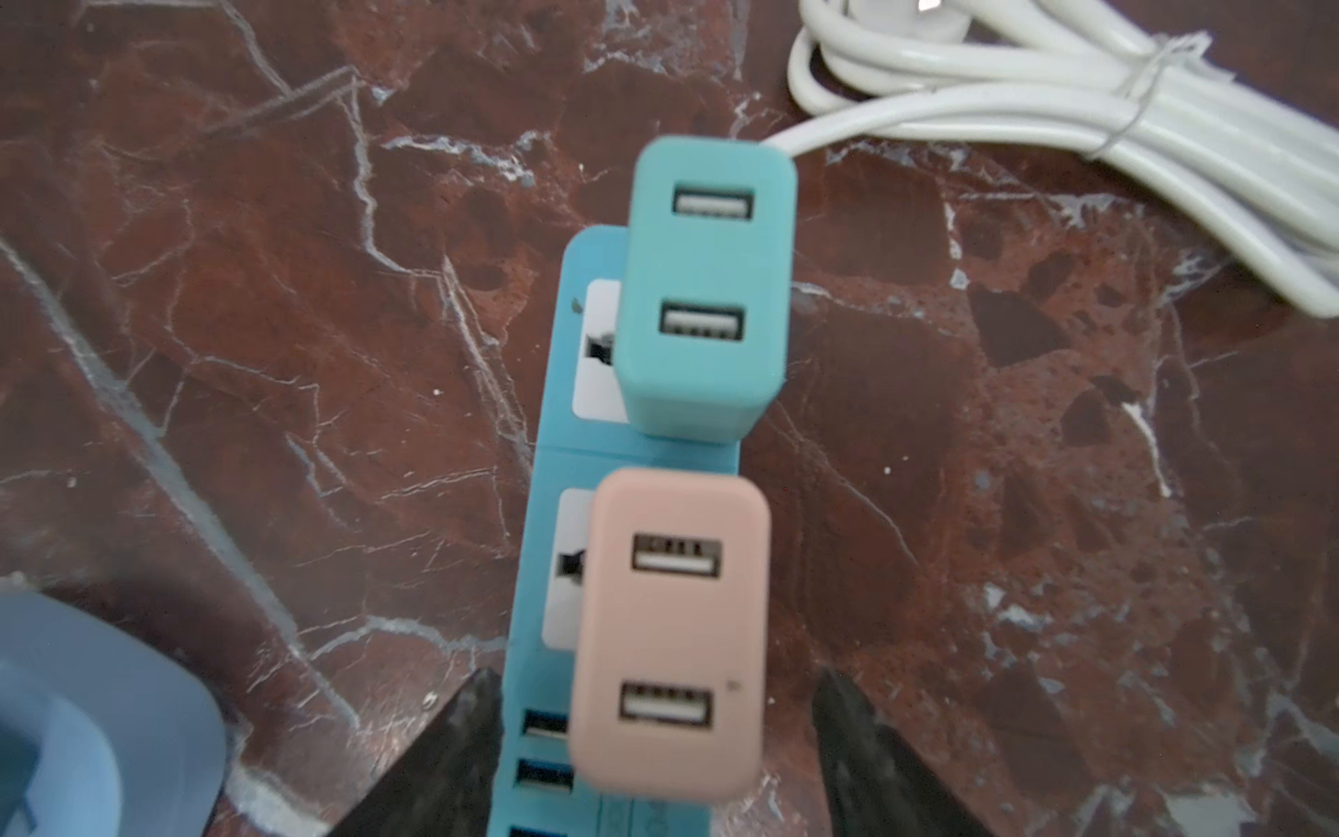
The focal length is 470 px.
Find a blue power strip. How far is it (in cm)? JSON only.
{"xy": [583, 448], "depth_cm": 11.1}
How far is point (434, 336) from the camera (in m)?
0.152
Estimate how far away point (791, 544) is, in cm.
13.8
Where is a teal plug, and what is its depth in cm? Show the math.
Pixel: (704, 303)
Opposite edges: (624, 281), (789, 298)
Apparent size = √((789 − 624)² + (298 − 281)²) = 166 px
Real size ≈ 2.5 cm
Depth = focal length × real size ÷ apparent size = 470 × 2.5 ÷ 166 = 7.1 cm
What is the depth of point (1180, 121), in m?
0.127
